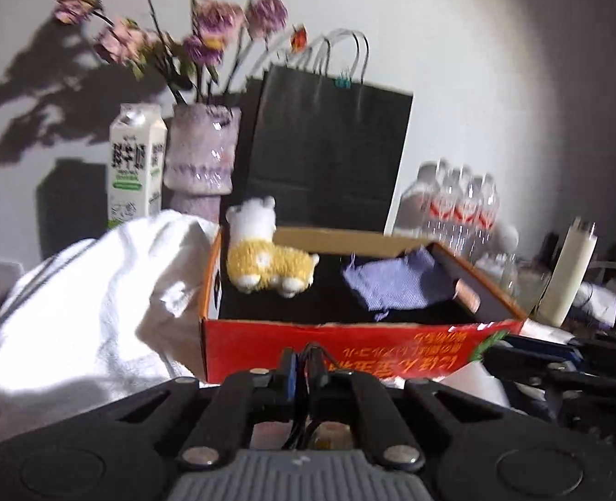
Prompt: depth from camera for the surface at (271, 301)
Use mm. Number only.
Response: 394

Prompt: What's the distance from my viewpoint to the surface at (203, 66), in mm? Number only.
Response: 446

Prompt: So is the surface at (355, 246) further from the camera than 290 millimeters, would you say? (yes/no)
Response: yes

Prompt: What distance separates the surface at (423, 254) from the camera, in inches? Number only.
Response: 19.2

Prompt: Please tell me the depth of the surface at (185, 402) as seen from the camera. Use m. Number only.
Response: 0.077

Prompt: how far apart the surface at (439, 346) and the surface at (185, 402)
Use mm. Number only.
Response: 275

